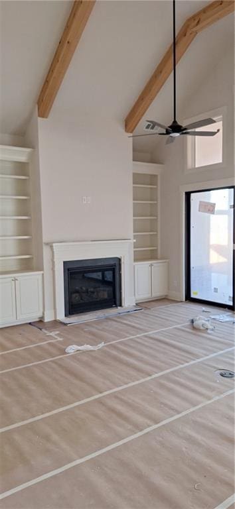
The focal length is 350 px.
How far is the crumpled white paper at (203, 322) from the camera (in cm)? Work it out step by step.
Endpoints: (191, 320), (214, 328)
Real span ≈ 35.3 cm
Apparent span = sqrt((214 - 191)^2 + (328 - 320)^2) = 24 px
Distance from the camera = focal length * real span / apparent span = 350 * 35.3 / 24 = 514.8 cm
